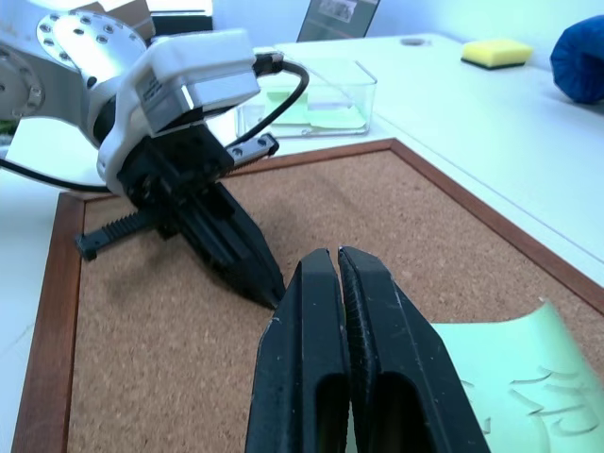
From the lens, the spot at x=139, y=84 is about 14.9cm away.
The depth at the green note located at x=513, y=377 is 15.4cm.
The 3D distance between the green note located at x=513, y=377 and the spot at x=445, y=380 comes to 12.2cm.
